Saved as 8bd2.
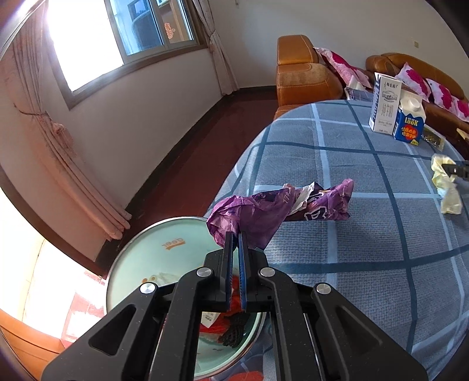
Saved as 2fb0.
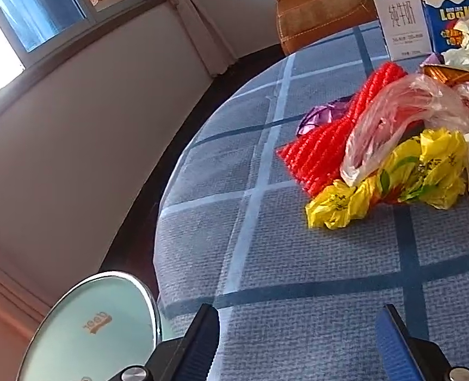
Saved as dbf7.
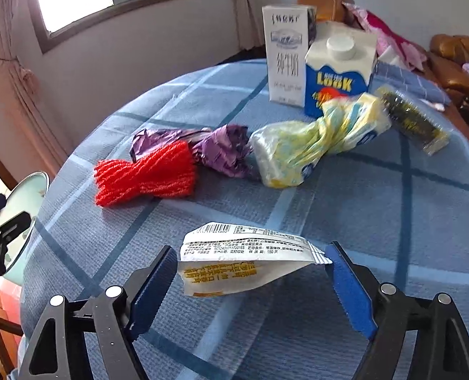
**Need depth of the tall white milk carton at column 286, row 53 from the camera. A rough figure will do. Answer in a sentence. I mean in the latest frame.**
Measured from the camera, the tall white milk carton at column 286, row 53 is 22 cm away.

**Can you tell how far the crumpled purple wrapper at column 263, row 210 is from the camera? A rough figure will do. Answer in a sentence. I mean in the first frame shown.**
The picture puts the crumpled purple wrapper at column 263, row 210 at a depth of 13 cm.

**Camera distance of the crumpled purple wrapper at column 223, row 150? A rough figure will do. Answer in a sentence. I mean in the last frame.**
From where the picture was taken, the crumpled purple wrapper at column 223, row 150 is about 17 cm away.

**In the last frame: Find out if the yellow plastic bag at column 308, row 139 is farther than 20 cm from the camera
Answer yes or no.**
no

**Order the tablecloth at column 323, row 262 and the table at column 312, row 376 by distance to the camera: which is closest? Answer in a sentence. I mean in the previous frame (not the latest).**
For the tablecloth at column 323, row 262 versus the table at column 312, row 376, closer to the camera is the table.

